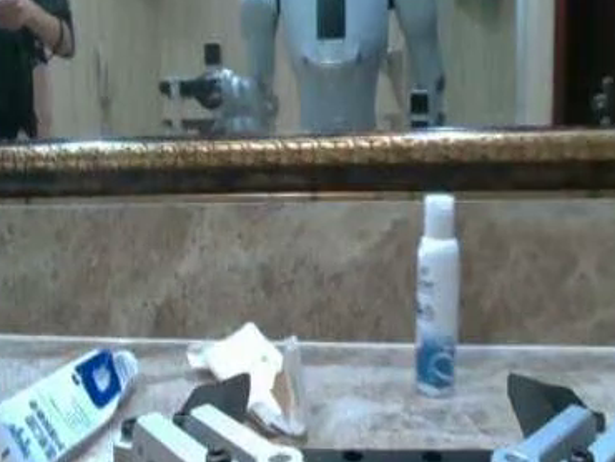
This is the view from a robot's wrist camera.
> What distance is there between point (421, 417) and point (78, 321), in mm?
Estimated: 432 millimetres.
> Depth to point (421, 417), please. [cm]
Close to 46.8 centimetres.
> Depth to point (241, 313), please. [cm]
Maybe 63.4 centimetres.
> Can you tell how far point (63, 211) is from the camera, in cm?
The depth is 67.0 centimetres.
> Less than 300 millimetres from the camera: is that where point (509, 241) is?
No.
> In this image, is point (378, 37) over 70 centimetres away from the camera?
Yes.
